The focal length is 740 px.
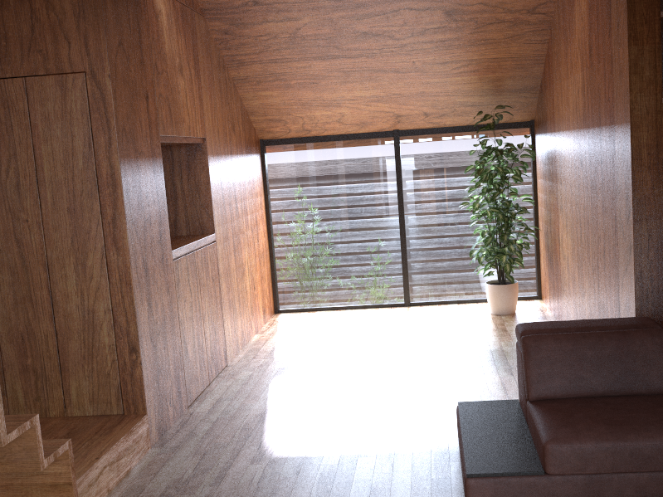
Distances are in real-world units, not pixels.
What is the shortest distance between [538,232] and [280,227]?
7.48ft

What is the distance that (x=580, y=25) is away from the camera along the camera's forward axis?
13.6ft

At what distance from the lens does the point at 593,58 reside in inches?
152

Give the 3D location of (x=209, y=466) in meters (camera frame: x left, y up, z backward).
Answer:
(0.56, -1.01, -3.45)

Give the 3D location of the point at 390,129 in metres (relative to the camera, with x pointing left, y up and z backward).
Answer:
(-0.51, 1.03, -6.32)

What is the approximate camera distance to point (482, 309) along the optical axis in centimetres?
618

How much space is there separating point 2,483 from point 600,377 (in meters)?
2.44

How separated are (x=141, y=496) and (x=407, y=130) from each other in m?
4.02

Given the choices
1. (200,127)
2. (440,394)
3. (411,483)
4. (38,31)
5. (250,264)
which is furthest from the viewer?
(250,264)

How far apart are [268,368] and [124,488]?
174cm

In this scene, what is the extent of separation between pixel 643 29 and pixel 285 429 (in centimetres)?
258

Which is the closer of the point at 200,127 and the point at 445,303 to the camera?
the point at 200,127

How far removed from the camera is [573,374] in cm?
302

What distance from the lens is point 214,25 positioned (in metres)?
5.14

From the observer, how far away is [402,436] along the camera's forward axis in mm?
3585

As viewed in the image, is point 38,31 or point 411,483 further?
point 38,31

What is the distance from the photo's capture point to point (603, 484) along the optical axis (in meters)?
2.63

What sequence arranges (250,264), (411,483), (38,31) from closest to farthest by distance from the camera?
(411,483), (38,31), (250,264)

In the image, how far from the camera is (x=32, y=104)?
3.58 metres

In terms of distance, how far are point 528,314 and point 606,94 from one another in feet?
8.53

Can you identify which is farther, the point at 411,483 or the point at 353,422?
the point at 353,422

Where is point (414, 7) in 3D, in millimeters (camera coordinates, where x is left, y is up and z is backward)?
(-561, 1633, -4929)

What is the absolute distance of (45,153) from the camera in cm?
360
